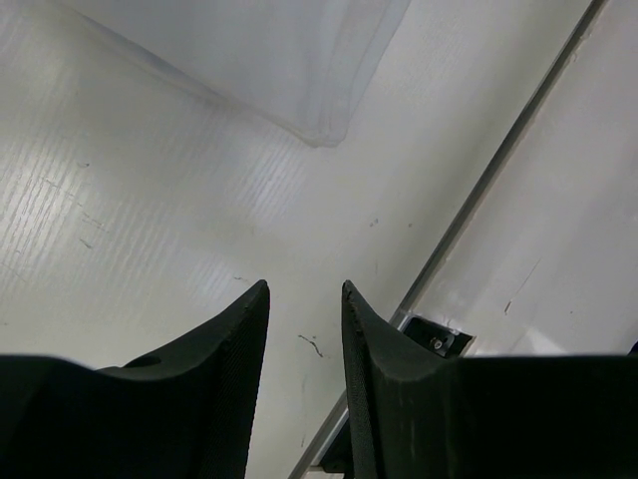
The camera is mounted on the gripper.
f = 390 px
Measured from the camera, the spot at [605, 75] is 38.3 cm away.
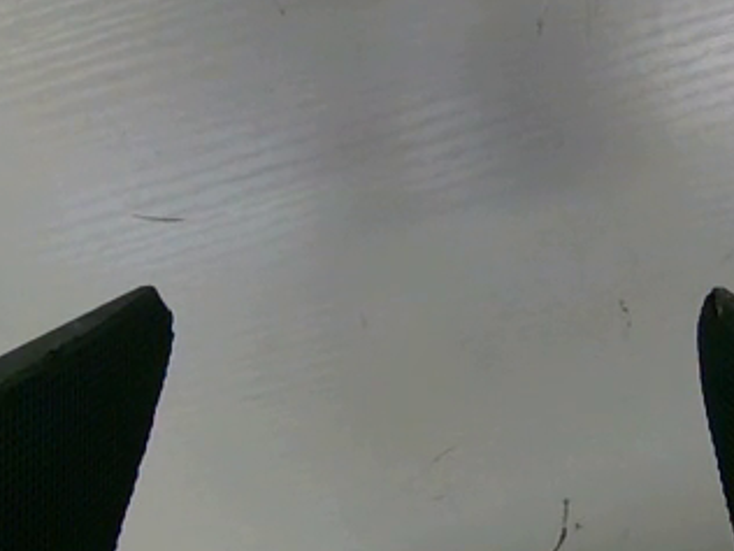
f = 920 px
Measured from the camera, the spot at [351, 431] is 30.3 cm away.
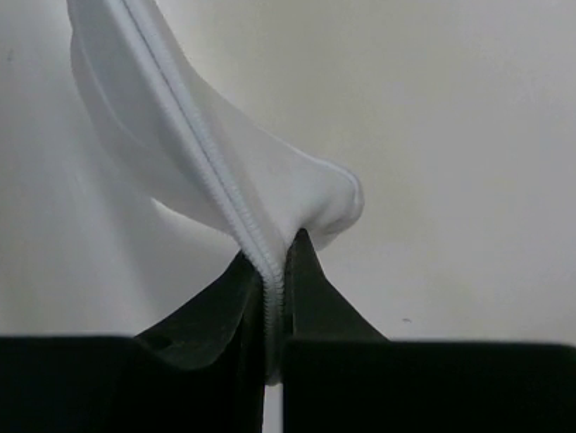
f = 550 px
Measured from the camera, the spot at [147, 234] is 49.7 cm away.
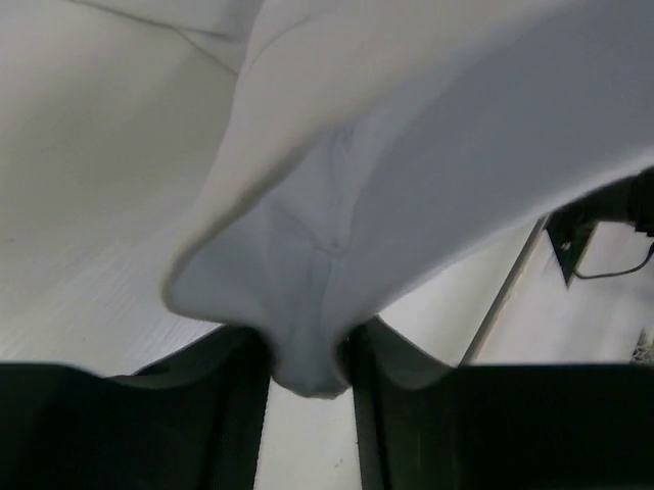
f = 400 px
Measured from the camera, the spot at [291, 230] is 12.0 cm away.
